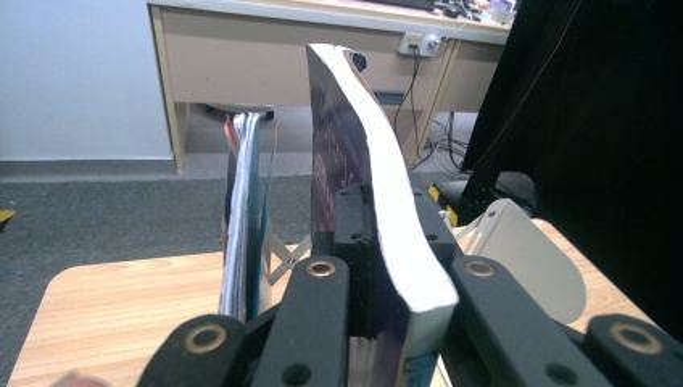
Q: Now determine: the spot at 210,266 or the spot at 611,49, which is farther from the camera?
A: the spot at 611,49
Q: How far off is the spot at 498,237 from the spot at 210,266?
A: about 0.37 metres
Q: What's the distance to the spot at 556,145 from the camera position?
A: about 1.53 metres
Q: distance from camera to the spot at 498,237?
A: about 0.43 metres
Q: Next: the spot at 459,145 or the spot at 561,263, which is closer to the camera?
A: the spot at 561,263
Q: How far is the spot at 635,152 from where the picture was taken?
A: about 1.20 metres
